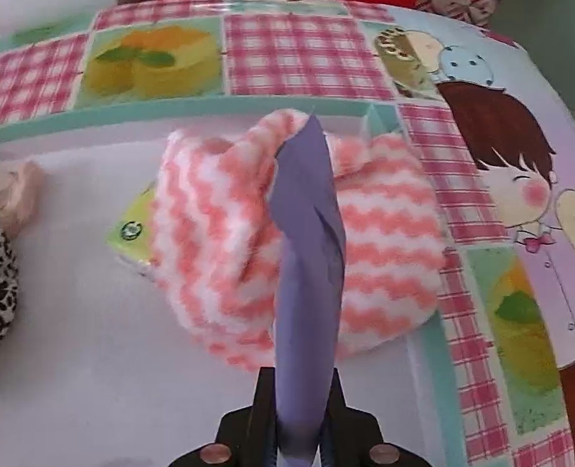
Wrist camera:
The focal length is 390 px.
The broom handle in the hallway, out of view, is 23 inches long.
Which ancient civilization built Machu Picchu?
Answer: the Inca
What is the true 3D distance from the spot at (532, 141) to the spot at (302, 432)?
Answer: Somewhere around 0.312 m.
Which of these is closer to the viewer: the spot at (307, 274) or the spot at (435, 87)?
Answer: It looks like the spot at (307, 274) is nearer.
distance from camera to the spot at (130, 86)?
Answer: It's roughly 0.260 m from the lens.
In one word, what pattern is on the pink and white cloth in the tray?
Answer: wavy
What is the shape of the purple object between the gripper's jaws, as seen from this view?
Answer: long and narrow
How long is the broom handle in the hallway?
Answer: 23 inches
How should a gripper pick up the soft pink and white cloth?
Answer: pinch a fold and lift
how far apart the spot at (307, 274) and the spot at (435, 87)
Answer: My estimate is 0.296 m.
